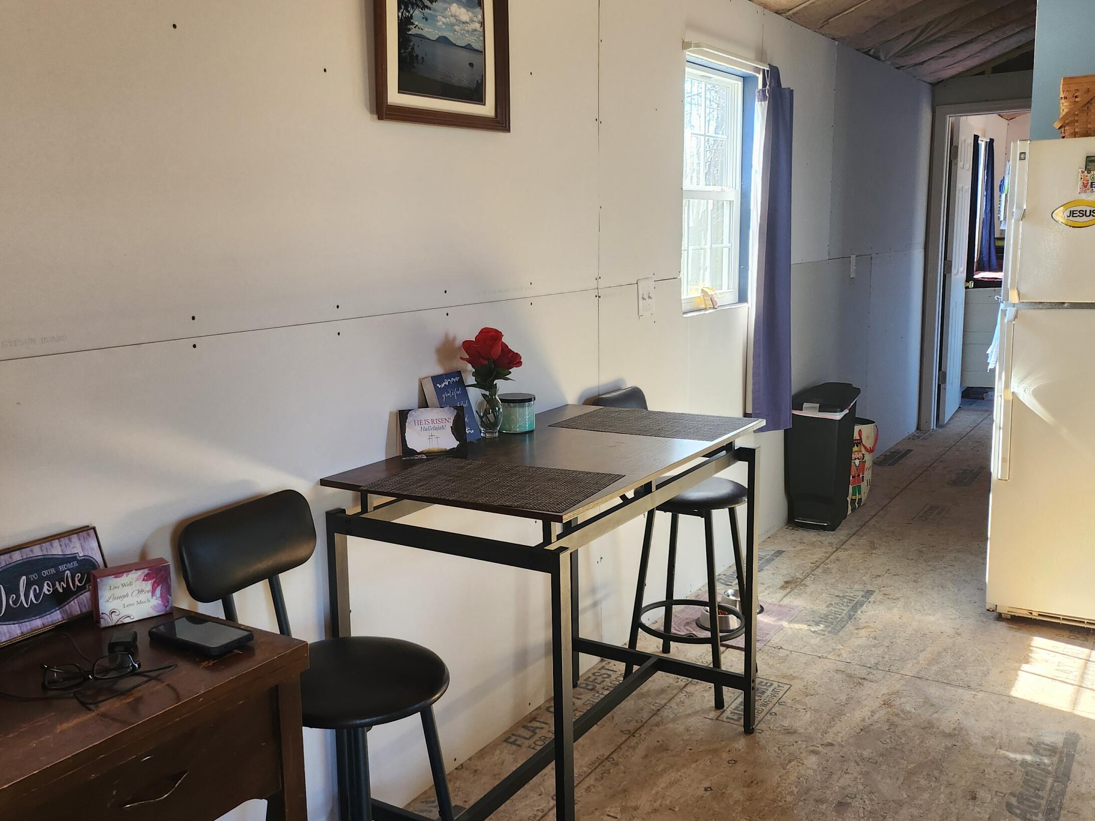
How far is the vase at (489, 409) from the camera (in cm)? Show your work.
Opposite edges: (485, 389), (485, 437)
Actual size: about 12.3 cm
Size in the image = 437 - 389 = 48 px
Focal length: about 1040 px
Depth = focal length * actual size / size in the image = 1040 * 12.3 / 48 = 266.5 cm
